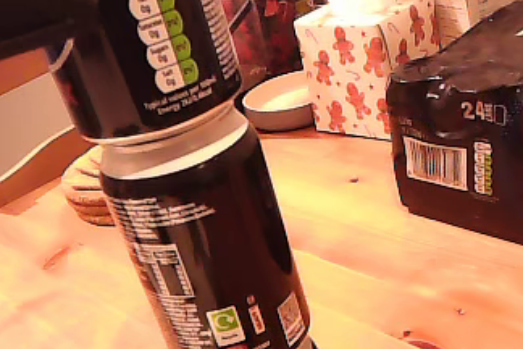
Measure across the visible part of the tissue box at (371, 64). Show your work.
True size ≈ 12.2 cm
Edges: (364, 17), (383, 138)
Apparent size = √((383 − 364)² + (138 − 17)²) = 122 px
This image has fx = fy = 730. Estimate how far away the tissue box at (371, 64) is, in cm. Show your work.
Depth = focal length × true size / apparent size = 730 × 12.2 / 122 = 73.0 cm
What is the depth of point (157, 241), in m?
0.265
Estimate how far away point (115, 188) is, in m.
0.261
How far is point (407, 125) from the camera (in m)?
0.572
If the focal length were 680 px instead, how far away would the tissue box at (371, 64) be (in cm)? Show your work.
Depth = focal length × true size / apparent size = 680 × 12.2 / 122 = 68.0 cm
